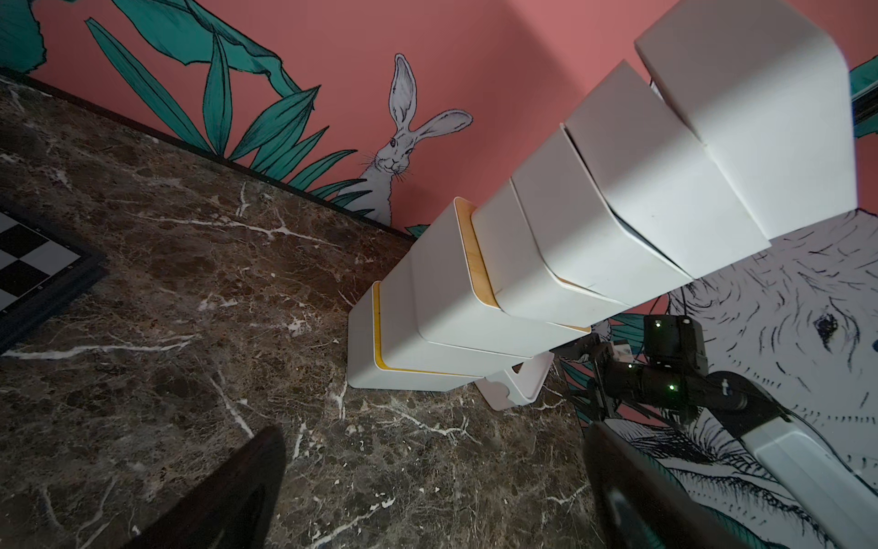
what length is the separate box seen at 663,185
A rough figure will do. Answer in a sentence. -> Tip to tip, the separate box seen at 663,185 measures about 8 inches.
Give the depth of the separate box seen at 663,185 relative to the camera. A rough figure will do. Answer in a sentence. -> Seen from the camera, the separate box seen at 663,185 lies at a depth of 8 inches.
